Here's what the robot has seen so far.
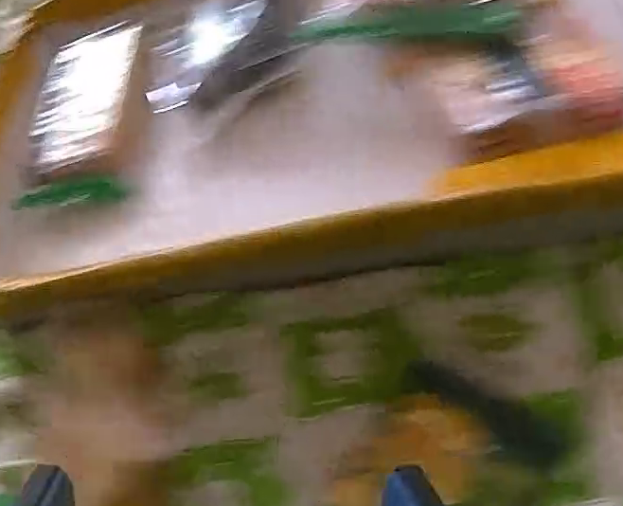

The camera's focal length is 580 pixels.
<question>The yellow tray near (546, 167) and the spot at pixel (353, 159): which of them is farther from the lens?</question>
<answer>The more distant is the spot at pixel (353, 159).</answer>
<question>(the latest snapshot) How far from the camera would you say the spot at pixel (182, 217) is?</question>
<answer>It's roughly 22.2cm from the lens.</answer>
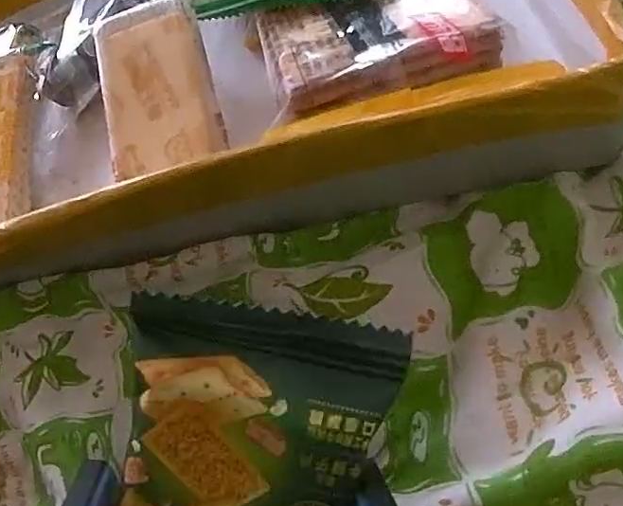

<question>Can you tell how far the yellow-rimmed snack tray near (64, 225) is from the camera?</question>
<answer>14.2cm, roughly.</answer>
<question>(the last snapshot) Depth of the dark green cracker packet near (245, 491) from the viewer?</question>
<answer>Its depth is about 9.8cm.</answer>
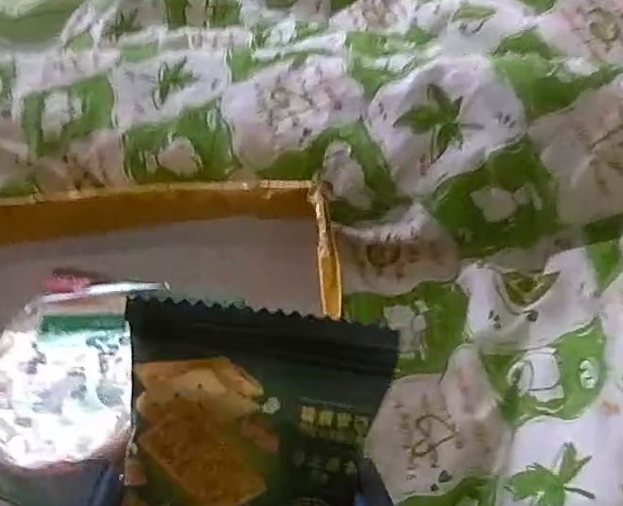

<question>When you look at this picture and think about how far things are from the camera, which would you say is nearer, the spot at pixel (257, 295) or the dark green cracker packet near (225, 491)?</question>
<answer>Closer: the dark green cracker packet near (225, 491)</answer>
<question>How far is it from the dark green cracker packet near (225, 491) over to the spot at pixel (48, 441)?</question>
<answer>roughly 7.6cm</answer>
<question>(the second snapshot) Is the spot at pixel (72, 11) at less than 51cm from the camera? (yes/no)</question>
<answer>Yes.</answer>
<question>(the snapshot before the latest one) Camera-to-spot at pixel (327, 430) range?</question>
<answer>Approximately 10.0cm.</answer>
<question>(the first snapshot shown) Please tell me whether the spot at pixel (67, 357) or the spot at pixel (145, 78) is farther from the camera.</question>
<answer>The spot at pixel (145, 78) is further away.</answer>
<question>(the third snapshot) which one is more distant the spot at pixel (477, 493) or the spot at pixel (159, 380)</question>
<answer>The spot at pixel (477, 493), by depth.</answer>
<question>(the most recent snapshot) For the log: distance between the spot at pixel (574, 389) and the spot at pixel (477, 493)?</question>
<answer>4.0cm or so.</answer>
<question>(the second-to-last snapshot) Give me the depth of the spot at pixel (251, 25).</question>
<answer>It's 22.0cm away.</answer>
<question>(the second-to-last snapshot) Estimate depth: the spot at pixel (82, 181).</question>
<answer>20.4cm, roughly.</answer>
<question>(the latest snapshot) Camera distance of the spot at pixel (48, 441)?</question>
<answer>About 14.8cm from the camera.</answer>
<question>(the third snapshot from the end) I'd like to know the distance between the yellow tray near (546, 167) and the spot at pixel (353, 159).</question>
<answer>I get 8.2cm.</answer>
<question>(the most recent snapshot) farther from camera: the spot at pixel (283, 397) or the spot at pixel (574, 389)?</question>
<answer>I think the spot at pixel (574, 389).</answer>
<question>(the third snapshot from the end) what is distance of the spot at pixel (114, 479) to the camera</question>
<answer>About 15.7cm from the camera.</answer>
